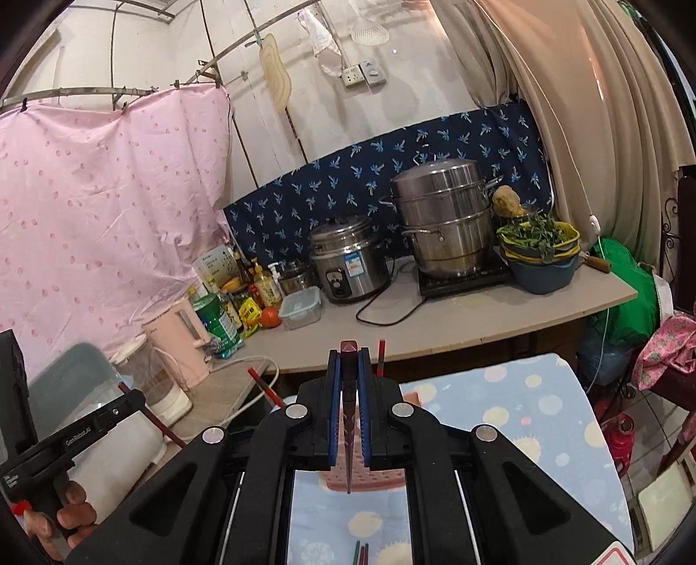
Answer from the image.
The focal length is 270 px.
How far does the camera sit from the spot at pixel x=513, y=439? Roughly 12.7in from the viewpoint.
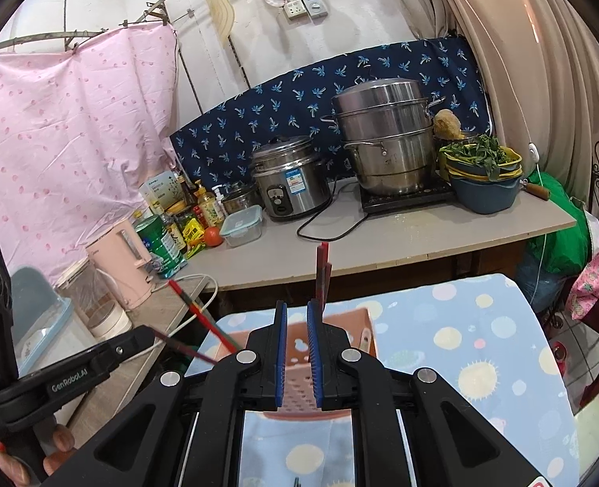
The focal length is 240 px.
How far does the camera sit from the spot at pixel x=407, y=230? Roughly 22.5in from the viewpoint.
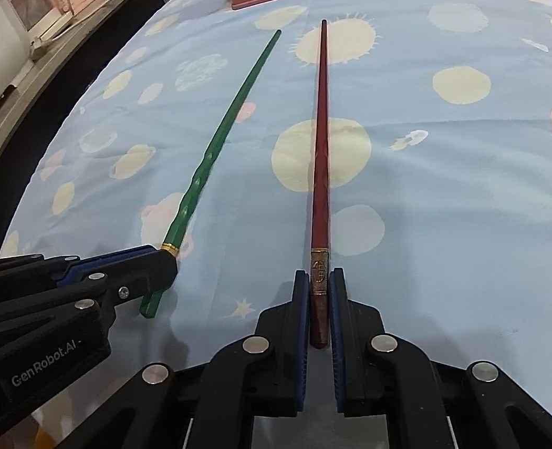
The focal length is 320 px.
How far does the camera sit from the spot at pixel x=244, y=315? Roughly 5.4in from the viewpoint.
